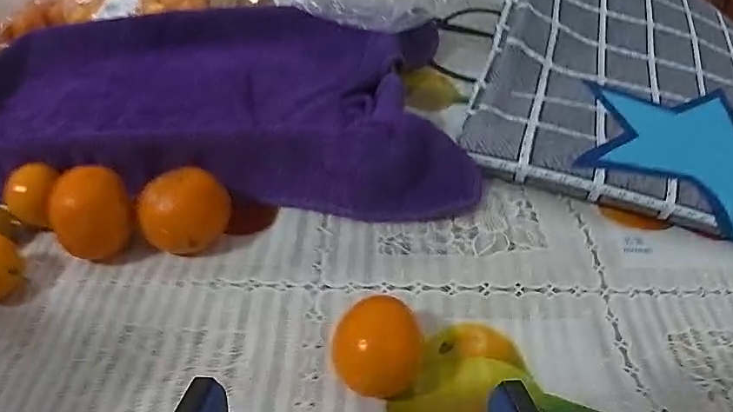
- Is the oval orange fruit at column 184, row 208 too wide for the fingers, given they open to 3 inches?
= no
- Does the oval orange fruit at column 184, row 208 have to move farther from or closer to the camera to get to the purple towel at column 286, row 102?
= farther
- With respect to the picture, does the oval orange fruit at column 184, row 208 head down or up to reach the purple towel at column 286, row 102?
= up
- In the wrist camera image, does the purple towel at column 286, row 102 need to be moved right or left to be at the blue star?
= right
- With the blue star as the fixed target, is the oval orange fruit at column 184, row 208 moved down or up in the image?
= up
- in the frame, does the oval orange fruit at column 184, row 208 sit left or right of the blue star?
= left
